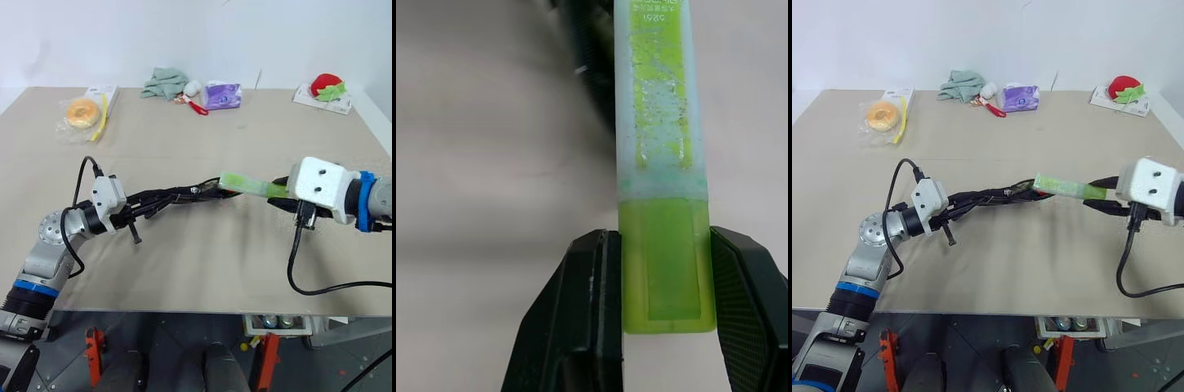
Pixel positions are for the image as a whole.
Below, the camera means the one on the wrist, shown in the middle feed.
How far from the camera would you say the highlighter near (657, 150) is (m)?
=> roughly 0.097 metres
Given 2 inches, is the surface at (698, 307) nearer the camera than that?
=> no
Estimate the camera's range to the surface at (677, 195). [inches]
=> roughly 3.6 inches
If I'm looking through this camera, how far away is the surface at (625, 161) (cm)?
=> roughly 9.8 centimetres
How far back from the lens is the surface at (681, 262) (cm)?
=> roughly 8.7 centimetres
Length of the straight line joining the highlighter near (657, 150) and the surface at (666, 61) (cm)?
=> roughly 2.9 centimetres
